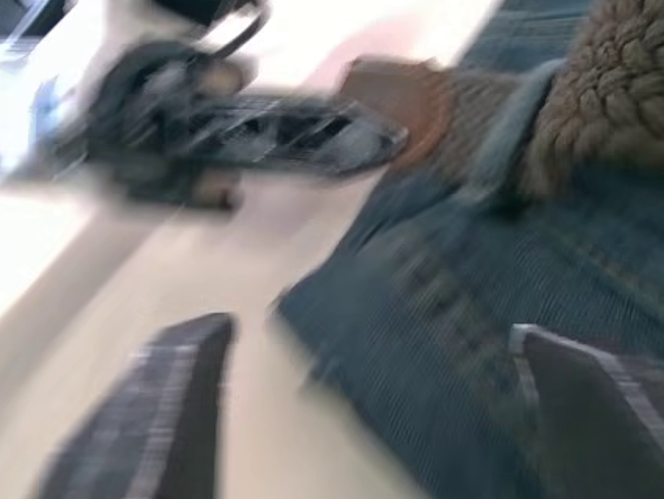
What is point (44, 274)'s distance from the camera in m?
0.318

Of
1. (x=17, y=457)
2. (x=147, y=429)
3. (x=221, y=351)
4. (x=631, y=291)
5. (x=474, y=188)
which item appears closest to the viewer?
(x=147, y=429)

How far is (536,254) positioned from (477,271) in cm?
1.6

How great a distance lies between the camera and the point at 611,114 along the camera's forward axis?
0.455ft

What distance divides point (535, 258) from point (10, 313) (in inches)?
10.62

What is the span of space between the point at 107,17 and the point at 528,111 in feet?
0.464

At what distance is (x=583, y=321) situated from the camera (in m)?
0.137

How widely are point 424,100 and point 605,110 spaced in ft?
0.202

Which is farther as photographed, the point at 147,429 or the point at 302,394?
the point at 302,394

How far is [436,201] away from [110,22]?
0.125 meters

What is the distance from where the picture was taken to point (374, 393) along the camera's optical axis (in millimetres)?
157

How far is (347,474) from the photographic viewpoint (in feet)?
0.517

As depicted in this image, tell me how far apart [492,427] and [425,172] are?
82mm

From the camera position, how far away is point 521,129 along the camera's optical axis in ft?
0.525

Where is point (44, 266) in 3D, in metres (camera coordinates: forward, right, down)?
(0.323, -0.151, 0.009)

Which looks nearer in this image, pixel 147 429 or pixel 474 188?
pixel 147 429

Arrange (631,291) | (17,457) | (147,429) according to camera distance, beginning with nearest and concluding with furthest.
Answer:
(147,429) → (631,291) → (17,457)

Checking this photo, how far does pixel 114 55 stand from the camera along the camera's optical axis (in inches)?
8.09

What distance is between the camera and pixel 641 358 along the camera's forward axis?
89 mm

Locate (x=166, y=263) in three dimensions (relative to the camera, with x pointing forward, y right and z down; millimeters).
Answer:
(263, -71, 6)

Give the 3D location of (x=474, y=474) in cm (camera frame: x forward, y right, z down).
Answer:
(13.3, 3.1, 4.9)

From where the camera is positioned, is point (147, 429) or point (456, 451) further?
point (456, 451)

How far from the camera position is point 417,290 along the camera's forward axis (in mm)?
166
